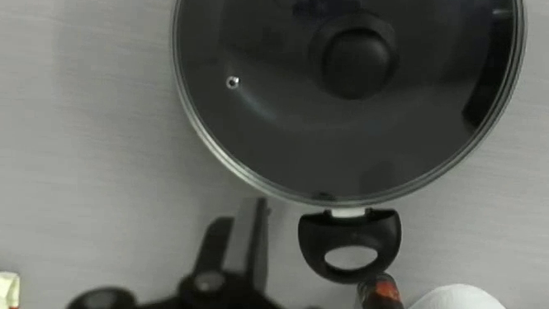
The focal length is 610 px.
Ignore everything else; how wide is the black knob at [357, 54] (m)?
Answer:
around 0.049 m
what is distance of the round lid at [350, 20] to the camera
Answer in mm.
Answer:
around 417 mm
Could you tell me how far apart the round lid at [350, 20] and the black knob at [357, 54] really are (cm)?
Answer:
around 3.3 cm
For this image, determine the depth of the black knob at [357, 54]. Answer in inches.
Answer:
around 15.7 in
